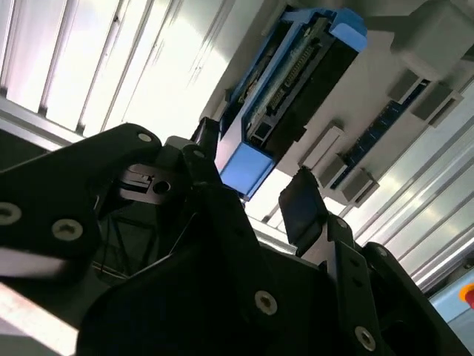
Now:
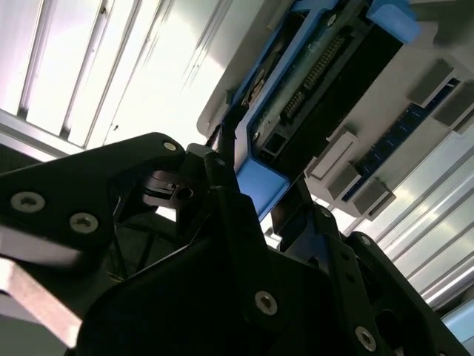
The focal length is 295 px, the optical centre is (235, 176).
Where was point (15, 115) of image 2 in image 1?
[36, 113]
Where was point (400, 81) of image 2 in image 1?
[380, 81]
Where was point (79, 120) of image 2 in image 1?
[93, 117]
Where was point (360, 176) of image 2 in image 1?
[346, 166]
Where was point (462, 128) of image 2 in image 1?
[436, 122]
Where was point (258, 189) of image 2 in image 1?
[248, 169]
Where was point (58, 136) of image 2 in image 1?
[74, 131]
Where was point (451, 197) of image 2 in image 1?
[432, 186]
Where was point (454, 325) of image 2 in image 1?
[440, 306]
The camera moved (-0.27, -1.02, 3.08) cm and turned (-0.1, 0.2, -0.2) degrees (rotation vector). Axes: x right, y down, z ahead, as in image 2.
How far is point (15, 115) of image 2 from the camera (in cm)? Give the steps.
In image 1: (36, 113)
Lens distortion: small
Without the rotation = (36, 113) rotated by (0.1, -0.2, 0.2) degrees = (35, 112)
Shift in x = 35 - 15 = 20 px
Pixels from centre = 35 - 235 = -200 px
Depth = (focal length · move right - pixels from centre · move ahead) / shift = (295 · (-0.27) - (-200) · 3.08) / 20 = (-79.65 - (-616)) / 20 = 536.35 / 20 = 26.8 cm
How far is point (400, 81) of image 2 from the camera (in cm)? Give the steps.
In image 1: (380, 81)
Lens distortion: small
Without the rotation = (380, 81) rotated by (0.1, -0.2, 0.2) degrees = (379, 81)
Shift in x = 379 - 400 = -21 px
Pixels from centre = 379 - 235 = 144 px
Depth = (focal length · move right - pixels from centre · move ahead) / shift = (295 · (-0.27) - 144 · 3.08) / (-21) = (-79.65 - 443.52) / (-21) = -523.17 / (-21) = 24.9 cm
